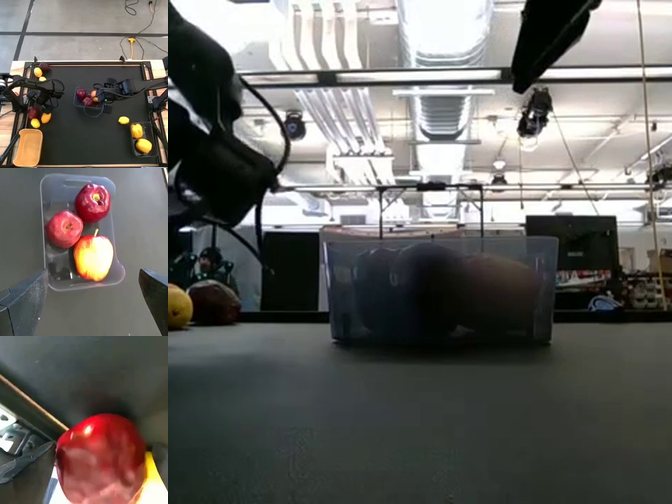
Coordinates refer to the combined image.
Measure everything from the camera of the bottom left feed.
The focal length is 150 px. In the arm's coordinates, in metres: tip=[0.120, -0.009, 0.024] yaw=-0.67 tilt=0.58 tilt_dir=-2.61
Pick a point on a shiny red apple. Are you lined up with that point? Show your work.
Shiny red apple: at (101, 458)
Going straight down, the gripper lands at: (104, 447)
Offset right in the picture: about 0.000 m
Offset up in the picture: about 0.010 m, ignoring height (the point only appears below the landing spot because of the viewpoint)
Picture right, in the arm's axes = (cos(yaw), sin(yaw)) = (cos(-0.67), sin(-0.67)) = (0.784, -0.621)
Picture up, in the arm's axes = (-sin(yaw), cos(yaw)) = (0.621, 0.784)
Move = offset right * picture right + offset up * picture up = 0.000 * (0.784, -0.621) + 0.010 * (0.621, 0.784) = (0.006, 0.008) m
New position = tip + move = (0.120, -0.009) + (0.006, 0.008) = (0.126, -0.001) m
Length of the move = sqrt(0.006^2 + 0.008^2) = 0.010 m
Lined up (within 0.02 m)? 0.010 < 0.02, so yes
